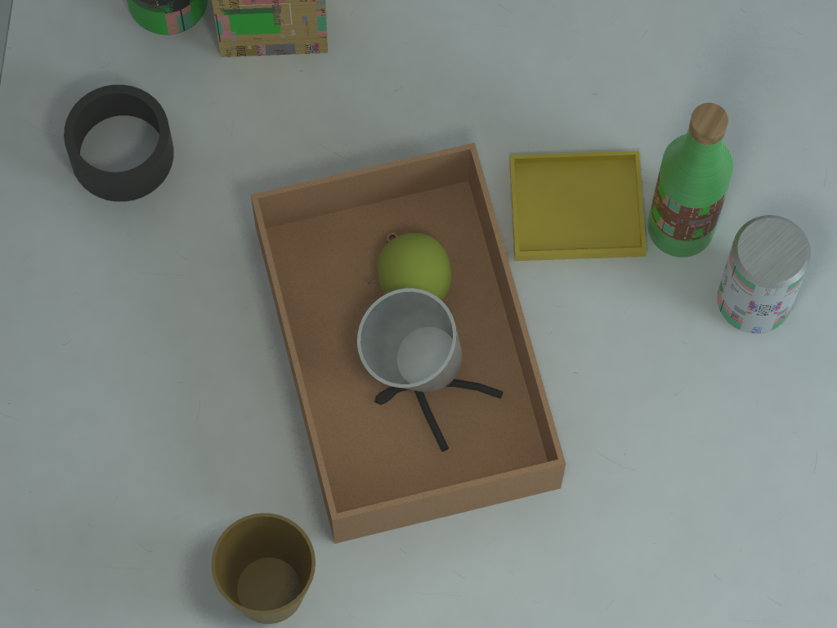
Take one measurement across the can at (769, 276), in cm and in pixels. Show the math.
Real span ≈ 6.3 cm
Opposite edges: (727, 261), (798, 287)
Apparent span = √((798 - 727)² + (287 - 261)²) = 76 px
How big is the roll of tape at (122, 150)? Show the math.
Real span ≈ 10.4 cm
Opposite edges: (102, 86), (137, 198)
Apparent span = √((137 - 102)² + (198 - 86)²) = 117 px
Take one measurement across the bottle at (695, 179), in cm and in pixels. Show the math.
Real span ≈ 5.8 cm
Opposite edges: (660, 171), (727, 187)
Apparent span = √((727 - 660)² + (187 - 171)²) = 69 px
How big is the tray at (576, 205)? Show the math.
Real span ≈ 11.8 cm
Opposite edges: (511, 208), (642, 203)
Apparent span = √((642 - 511)² + (208 - 203)²) = 131 px
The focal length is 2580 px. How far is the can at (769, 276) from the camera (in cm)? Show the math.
Depth = focal length · real span / apparent span = 2580 · 6.3 / 76 = 213.9 cm
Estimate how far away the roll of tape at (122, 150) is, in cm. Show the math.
Depth = focal length · real span / apparent span = 2580 · 10.4 / 117 = 229.3 cm
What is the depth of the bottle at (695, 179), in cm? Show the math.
Depth = focal length · real span / apparent span = 2580 · 5.8 / 69 = 216.9 cm
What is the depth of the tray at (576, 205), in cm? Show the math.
Depth = focal length · real span / apparent span = 2580 · 11.8 / 131 = 232.4 cm
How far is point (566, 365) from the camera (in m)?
2.253
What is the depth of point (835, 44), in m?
2.359
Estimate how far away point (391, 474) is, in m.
2.215
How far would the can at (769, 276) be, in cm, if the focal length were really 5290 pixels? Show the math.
Depth = focal length · real span / apparent span = 5290 · 6.3 / 76 = 438.5 cm
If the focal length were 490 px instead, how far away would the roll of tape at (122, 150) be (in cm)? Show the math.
Depth = focal length · real span / apparent span = 490 · 10.4 / 117 = 43.6 cm
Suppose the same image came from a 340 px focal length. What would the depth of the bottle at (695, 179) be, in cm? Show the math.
Depth = focal length · real span / apparent span = 340 · 5.8 / 69 = 28.6 cm
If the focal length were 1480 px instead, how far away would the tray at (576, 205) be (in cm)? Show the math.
Depth = focal length · real span / apparent span = 1480 · 11.8 / 131 = 133.3 cm
